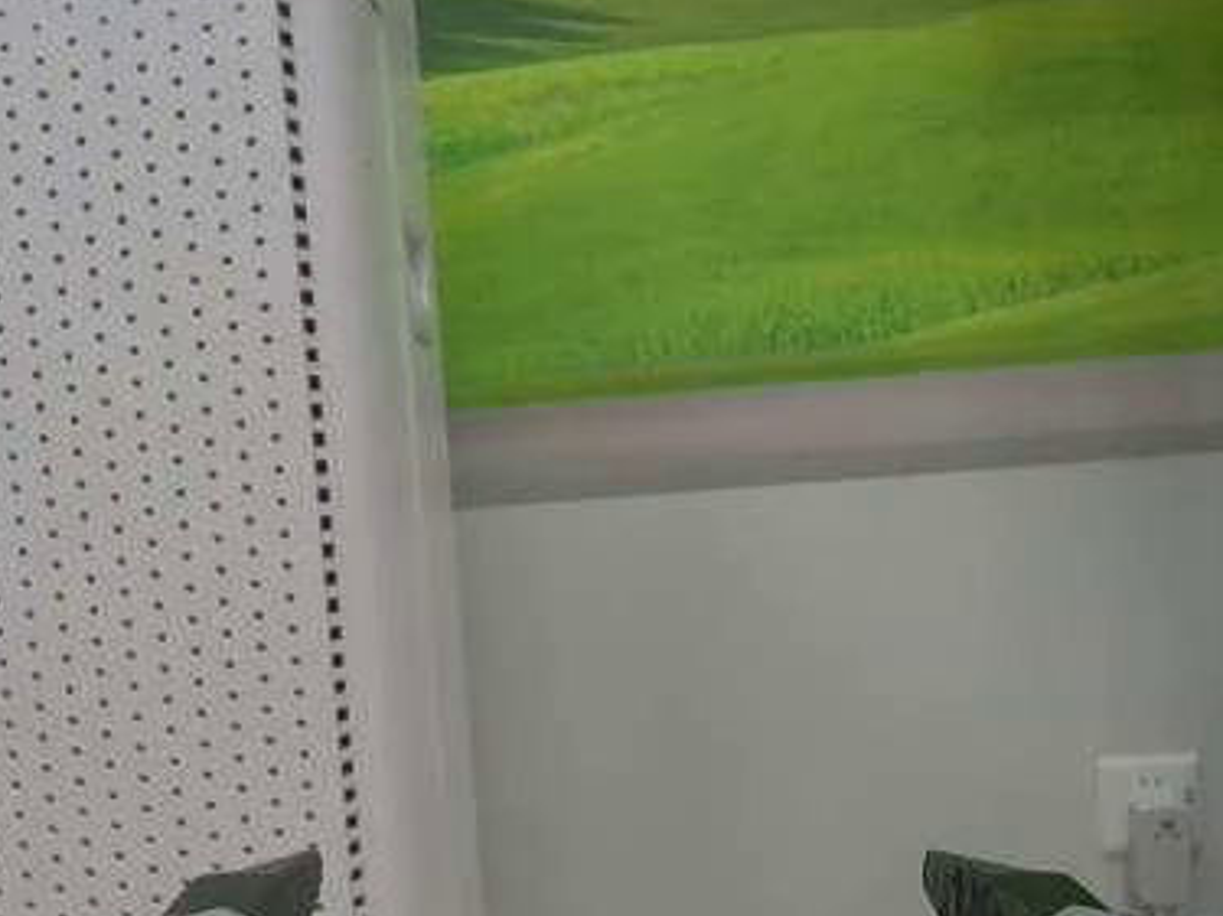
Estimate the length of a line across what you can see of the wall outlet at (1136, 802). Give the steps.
Real size ≈ 8.6 cm
Opposite edges: (1096, 806), (1200, 797)
Size in pixels = √((1200 − 1096)² + (806 − 797)²) = 104 px
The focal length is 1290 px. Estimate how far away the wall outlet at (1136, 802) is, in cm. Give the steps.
Depth = focal length × real size ÷ size in pixels = 1290 × 8.6 ÷ 104 = 106.7 cm
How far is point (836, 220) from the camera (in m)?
1.058
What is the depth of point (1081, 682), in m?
1.084
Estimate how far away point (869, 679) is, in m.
1.095
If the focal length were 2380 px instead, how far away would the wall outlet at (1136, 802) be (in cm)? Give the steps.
Depth = focal length × real size ÷ size in pixels = 2380 × 8.6 ÷ 104 = 196.8 cm
